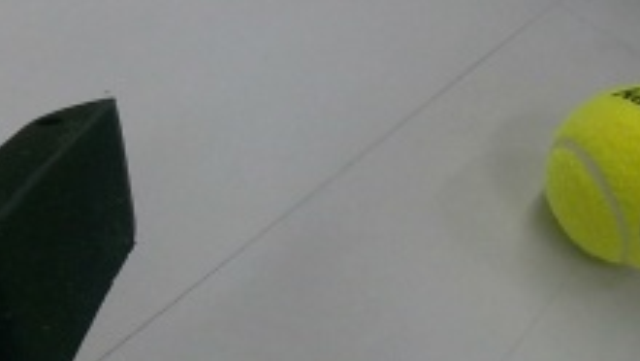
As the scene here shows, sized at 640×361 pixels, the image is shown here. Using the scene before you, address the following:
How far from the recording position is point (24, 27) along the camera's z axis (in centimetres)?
26.4

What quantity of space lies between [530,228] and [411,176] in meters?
0.050

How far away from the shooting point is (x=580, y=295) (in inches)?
8.81

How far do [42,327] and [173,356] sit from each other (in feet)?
0.390

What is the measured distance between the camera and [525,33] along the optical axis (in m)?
0.319

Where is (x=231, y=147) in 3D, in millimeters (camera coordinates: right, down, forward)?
(-33, -13, 241)

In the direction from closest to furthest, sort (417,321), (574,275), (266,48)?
(417,321)
(574,275)
(266,48)

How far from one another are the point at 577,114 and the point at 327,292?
0.108 meters

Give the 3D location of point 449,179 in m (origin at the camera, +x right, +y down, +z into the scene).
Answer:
(0.052, -0.001, 0.249)

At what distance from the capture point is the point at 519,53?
1.009ft

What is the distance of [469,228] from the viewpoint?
0.235m

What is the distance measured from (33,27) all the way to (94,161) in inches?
8.08

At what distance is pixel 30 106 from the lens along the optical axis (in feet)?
0.781

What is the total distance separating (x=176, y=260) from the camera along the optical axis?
0.207 metres

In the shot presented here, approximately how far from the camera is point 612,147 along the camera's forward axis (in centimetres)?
20.2

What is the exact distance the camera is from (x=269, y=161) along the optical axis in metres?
0.239

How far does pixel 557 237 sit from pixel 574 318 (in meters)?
0.034

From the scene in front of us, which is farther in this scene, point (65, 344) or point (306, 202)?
point (306, 202)

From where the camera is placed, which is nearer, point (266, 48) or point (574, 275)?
point (574, 275)

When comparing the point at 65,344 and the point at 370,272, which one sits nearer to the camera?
the point at 65,344

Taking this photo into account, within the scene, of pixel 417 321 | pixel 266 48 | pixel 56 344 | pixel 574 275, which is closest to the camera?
pixel 56 344

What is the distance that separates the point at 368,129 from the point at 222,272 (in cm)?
8.9

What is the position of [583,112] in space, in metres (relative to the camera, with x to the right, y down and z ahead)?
(0.094, -0.024, 0.220)
